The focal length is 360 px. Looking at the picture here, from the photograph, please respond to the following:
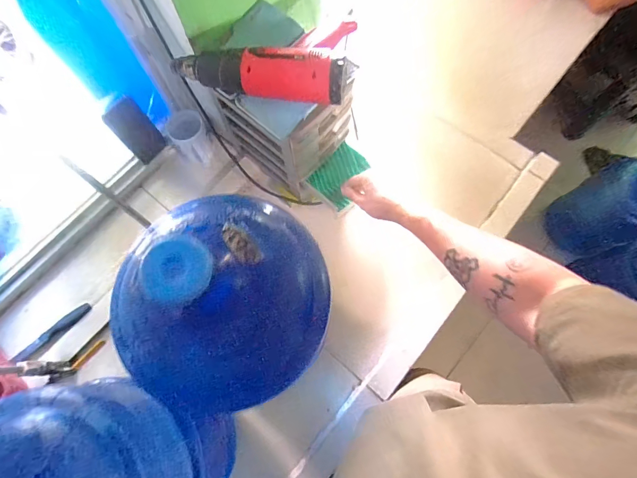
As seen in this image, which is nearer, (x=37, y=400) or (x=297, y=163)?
(x=37, y=400)

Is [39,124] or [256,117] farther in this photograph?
[39,124]

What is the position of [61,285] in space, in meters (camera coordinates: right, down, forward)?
(-0.566, 0.102, 0.796)

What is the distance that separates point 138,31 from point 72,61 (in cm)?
13.9

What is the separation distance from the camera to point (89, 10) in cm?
59.7

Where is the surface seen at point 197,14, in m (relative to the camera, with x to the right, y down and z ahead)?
(-0.193, -0.359, 0.576)

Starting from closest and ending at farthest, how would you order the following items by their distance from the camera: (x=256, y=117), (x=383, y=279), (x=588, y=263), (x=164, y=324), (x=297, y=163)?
1. (x=164, y=324)
2. (x=256, y=117)
3. (x=297, y=163)
4. (x=383, y=279)
5. (x=588, y=263)

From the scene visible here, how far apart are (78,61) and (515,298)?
0.797 meters

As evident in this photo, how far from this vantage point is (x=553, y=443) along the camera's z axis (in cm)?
23.2

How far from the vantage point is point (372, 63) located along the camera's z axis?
3.083ft

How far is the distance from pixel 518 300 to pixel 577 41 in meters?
0.912

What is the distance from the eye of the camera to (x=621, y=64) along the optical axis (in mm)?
1213

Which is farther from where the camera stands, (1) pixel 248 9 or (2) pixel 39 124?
(2) pixel 39 124

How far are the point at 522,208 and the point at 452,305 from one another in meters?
0.269

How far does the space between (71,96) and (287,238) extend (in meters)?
0.674

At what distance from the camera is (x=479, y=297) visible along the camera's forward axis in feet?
1.405

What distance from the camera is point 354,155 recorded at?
29.98 inches

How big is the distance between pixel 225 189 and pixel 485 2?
0.925 m

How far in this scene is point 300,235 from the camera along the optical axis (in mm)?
437

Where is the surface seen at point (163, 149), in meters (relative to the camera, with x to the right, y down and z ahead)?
(-0.381, -0.219, 0.886)

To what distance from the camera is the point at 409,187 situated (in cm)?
89.6

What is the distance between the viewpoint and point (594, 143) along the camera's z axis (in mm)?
1501

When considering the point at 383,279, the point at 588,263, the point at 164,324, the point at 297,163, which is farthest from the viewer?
the point at 588,263
